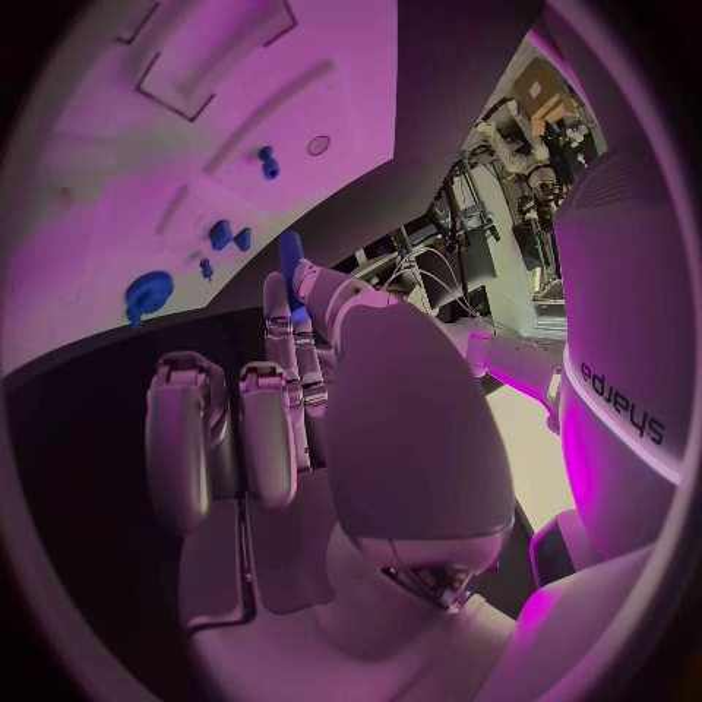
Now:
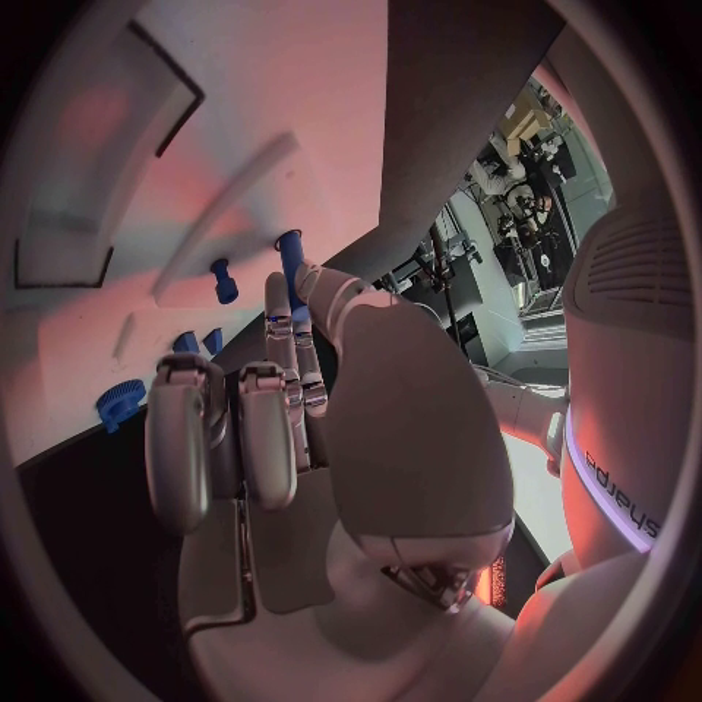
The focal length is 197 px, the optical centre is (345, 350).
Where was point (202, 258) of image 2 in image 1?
[254, 144]
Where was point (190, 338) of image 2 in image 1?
[227, 227]
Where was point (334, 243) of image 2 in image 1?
[354, 166]
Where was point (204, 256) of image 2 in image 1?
[255, 143]
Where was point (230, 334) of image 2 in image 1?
[257, 244]
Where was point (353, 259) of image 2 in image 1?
[370, 192]
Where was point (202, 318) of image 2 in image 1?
[239, 209]
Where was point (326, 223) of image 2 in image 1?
[350, 141]
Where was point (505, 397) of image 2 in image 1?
[509, 349]
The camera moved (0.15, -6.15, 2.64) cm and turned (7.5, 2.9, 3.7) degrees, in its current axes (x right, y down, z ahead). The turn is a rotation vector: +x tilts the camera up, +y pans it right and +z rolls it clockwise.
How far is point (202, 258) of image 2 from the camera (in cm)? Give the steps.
In image 1: (254, 144)
Lens distortion: too large to triangulate
Depth ≈ 8.9 cm
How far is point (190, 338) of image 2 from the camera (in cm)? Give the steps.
In image 1: (227, 227)
Lens distortion: too large to triangulate
Depth ≈ 14.1 cm
